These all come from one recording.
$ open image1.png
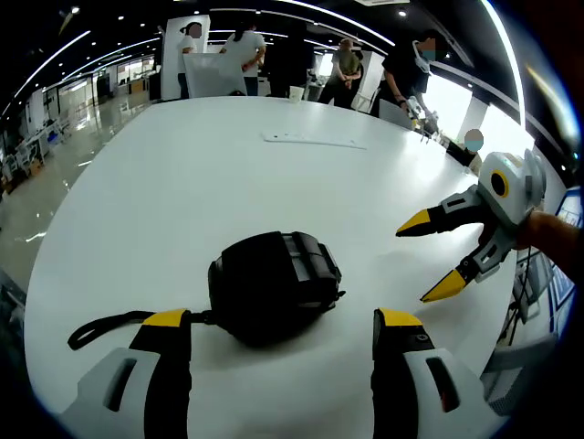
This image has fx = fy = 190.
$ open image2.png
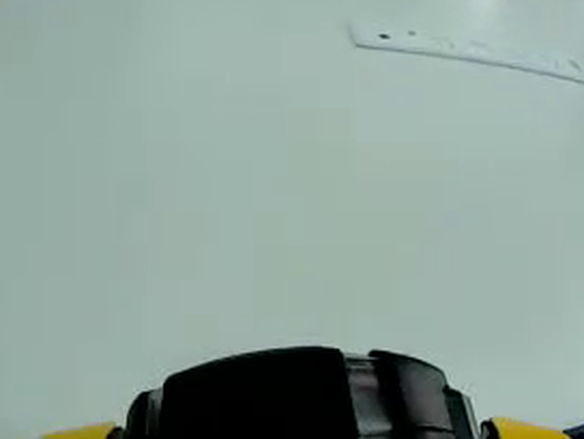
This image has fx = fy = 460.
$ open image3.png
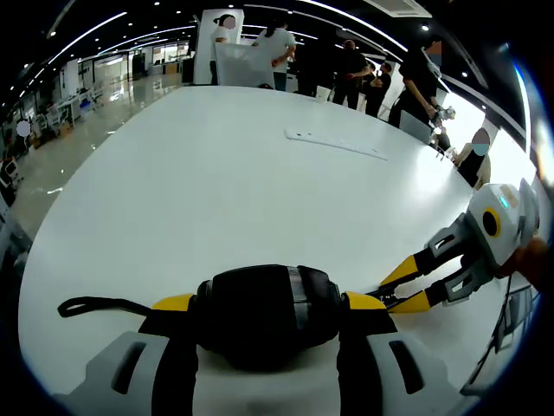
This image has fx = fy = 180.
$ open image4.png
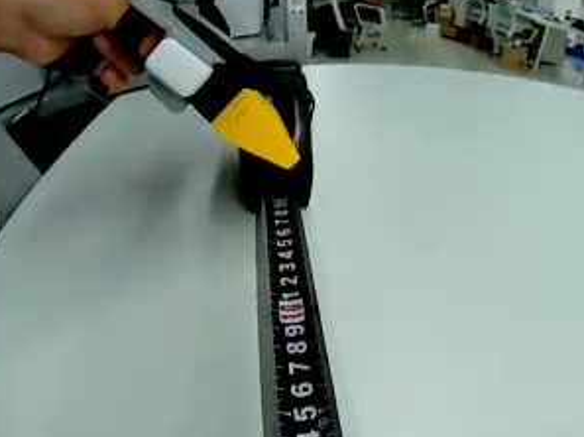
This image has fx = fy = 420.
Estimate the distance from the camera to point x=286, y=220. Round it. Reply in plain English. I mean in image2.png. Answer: 23 centimeters from the camera.
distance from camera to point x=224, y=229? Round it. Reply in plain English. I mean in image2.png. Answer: 22 centimeters from the camera.
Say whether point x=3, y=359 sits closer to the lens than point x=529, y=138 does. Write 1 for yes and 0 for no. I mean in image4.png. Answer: 1
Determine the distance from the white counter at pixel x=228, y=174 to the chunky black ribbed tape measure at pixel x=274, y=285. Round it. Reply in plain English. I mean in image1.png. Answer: Roughly 25 centimeters in a straight line.
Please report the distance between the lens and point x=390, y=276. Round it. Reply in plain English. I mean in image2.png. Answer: Maybe 21 centimeters.
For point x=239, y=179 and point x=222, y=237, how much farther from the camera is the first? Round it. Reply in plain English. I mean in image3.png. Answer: Estimated 7 centimeters.
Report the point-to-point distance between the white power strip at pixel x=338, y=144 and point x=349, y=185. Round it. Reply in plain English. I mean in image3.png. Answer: Best guess: 18 centimeters.
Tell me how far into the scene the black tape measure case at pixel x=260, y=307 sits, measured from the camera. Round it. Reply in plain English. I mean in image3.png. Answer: Close to 7 centimeters.
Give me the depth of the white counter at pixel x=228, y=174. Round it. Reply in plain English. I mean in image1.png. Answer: I'd estimate 30 centimeters.
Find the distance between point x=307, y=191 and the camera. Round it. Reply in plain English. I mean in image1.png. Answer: Maybe 30 centimeters.
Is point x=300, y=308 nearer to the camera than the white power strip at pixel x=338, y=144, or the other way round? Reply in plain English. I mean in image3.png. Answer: That's point x=300, y=308.
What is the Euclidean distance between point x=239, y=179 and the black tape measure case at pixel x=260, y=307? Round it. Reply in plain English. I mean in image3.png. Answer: I get 21 centimeters.
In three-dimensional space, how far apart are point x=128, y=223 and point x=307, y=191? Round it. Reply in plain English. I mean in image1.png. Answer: Roughly 27 centimeters in a straight line.
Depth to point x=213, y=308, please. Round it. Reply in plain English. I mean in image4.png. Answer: The depth is 20 centimeters.
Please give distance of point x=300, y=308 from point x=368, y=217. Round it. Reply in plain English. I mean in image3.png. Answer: ~23 centimeters
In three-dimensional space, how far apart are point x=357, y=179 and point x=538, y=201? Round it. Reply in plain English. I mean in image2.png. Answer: Roughly 12 centimeters.
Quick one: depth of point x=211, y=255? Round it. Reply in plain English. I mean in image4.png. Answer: Looks like 23 centimeters.
